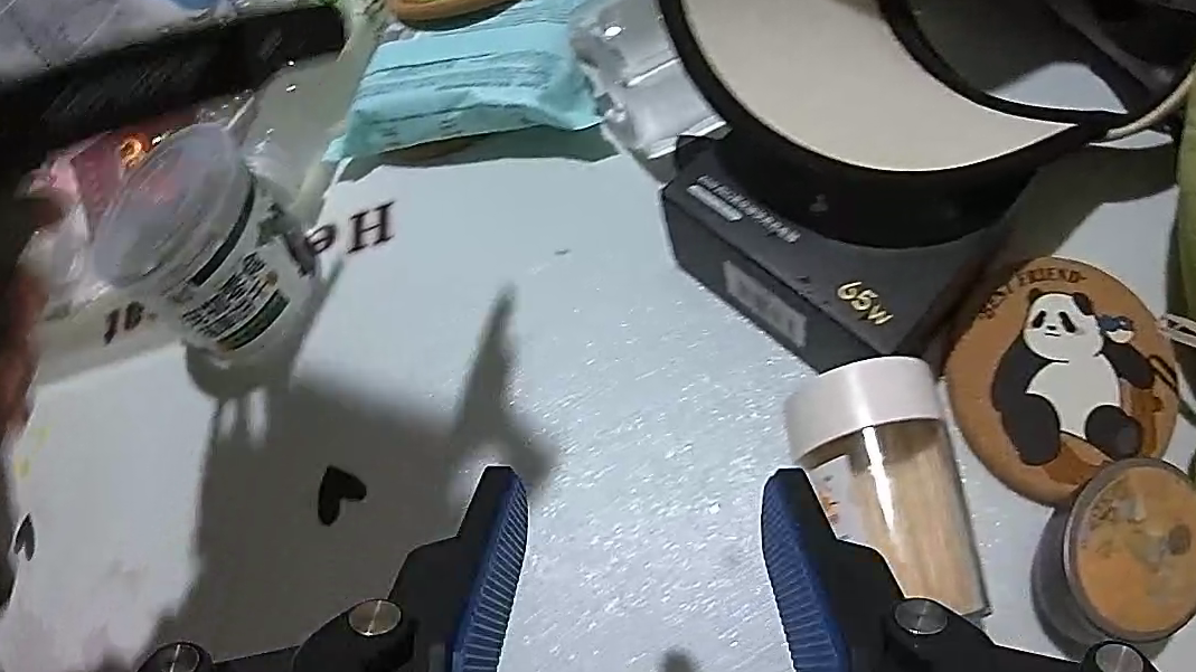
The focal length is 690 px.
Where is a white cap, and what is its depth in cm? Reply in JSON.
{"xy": [892, 388], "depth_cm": 18.5}
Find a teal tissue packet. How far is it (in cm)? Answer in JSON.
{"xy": [493, 75], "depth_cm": 30.1}
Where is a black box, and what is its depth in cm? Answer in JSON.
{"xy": [836, 302], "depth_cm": 20.6}
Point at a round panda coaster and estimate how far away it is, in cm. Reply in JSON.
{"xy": [1065, 382], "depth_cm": 21.0}
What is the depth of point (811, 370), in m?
0.242
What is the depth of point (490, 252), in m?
0.296
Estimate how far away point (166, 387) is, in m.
0.295
